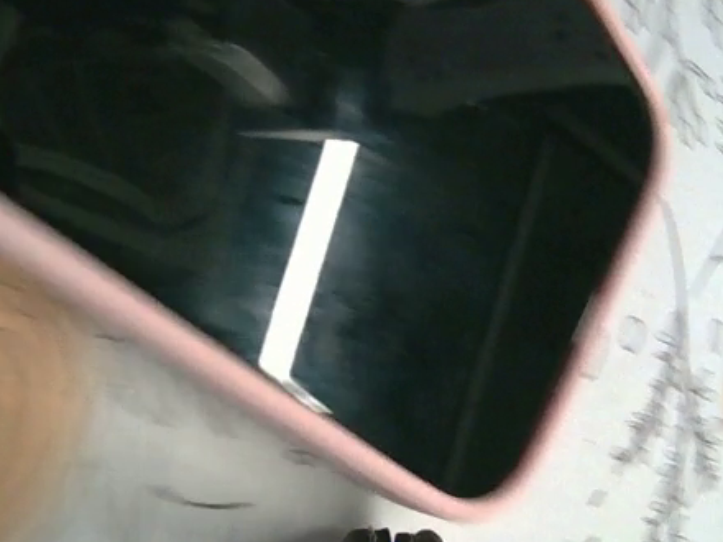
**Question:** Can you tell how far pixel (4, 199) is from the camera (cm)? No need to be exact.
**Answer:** 7 cm

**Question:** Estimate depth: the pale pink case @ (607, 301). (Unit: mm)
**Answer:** 122 mm

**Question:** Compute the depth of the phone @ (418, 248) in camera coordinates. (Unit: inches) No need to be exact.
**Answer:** 4 in

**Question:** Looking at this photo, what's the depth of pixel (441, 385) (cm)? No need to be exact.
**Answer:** 10 cm

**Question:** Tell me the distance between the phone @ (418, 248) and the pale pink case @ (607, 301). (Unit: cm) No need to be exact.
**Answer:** 5 cm

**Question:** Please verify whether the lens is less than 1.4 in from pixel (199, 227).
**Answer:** No

